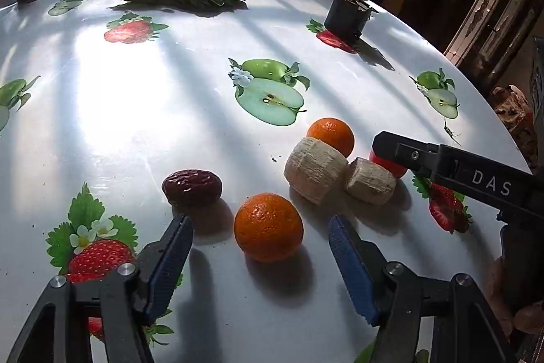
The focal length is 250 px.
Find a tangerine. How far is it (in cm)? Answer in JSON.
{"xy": [267, 221], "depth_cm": 11.3}
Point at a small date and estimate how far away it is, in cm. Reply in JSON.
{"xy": [191, 186], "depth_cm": 12.6}
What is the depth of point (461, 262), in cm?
14.8
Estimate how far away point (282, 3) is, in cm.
36.9
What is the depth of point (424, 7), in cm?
98.5
